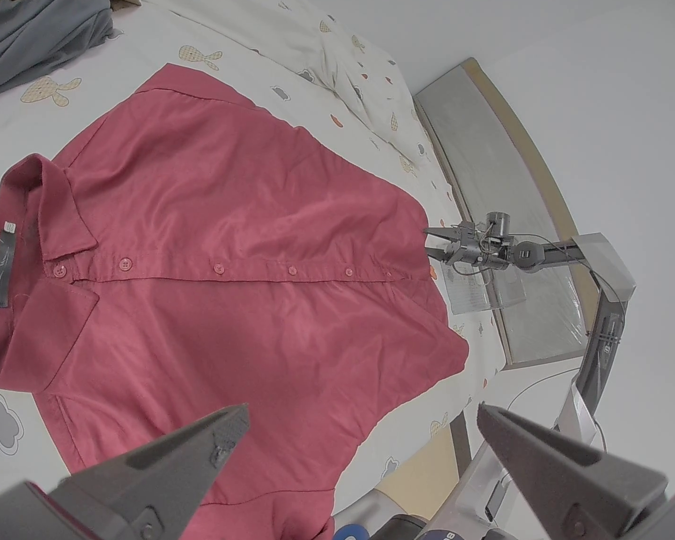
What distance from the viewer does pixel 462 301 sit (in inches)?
23.81

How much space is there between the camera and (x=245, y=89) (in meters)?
0.36

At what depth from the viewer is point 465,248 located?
0.48 meters

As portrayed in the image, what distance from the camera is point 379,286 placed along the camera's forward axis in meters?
0.40

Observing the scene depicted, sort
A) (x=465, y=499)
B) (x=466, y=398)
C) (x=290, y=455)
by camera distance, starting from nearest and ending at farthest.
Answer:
(x=290, y=455), (x=465, y=499), (x=466, y=398)

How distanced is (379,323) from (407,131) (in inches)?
24.00

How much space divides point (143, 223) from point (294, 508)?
301 mm

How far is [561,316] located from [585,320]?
89 millimetres

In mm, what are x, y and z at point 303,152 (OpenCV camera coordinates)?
(-52, -173, 346)

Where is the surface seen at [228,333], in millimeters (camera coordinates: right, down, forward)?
(-105, 60, 221)

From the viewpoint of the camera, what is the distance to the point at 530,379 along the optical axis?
0.75m

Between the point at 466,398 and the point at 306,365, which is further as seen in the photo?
the point at 466,398

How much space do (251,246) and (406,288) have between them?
29.6cm

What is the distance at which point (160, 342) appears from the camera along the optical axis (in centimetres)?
17.3

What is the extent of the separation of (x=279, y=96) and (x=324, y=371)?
0.49m

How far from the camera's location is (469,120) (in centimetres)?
97.8

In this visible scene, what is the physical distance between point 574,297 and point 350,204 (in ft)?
2.79

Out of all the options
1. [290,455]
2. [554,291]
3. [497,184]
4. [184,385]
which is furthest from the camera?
[497,184]

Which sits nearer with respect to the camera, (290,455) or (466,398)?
(290,455)

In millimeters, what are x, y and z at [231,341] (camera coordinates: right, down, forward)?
(-103, 67, 219)

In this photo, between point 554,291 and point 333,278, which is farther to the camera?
point 554,291

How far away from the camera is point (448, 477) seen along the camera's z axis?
34.74 inches

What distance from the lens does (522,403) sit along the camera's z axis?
75.0cm
